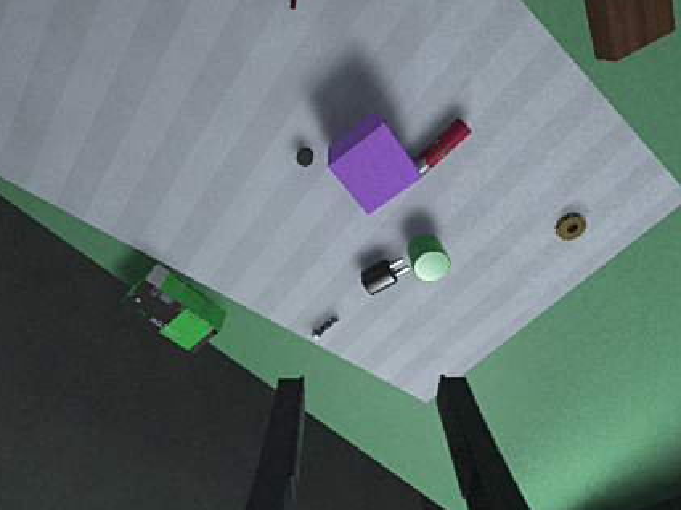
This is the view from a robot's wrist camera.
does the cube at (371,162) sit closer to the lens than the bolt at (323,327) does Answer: yep
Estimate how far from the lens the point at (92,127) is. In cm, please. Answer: The point at (92,127) sits about 34.1 centimetres away.
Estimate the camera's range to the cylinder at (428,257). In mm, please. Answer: It's roughly 380 millimetres from the lens.
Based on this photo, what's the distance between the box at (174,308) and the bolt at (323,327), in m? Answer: Around 0.170 metres, point to point.
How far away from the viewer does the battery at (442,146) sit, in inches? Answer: Estimated at 13.3 inches.
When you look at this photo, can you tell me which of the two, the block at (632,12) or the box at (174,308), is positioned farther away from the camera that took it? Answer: My answer is the box.
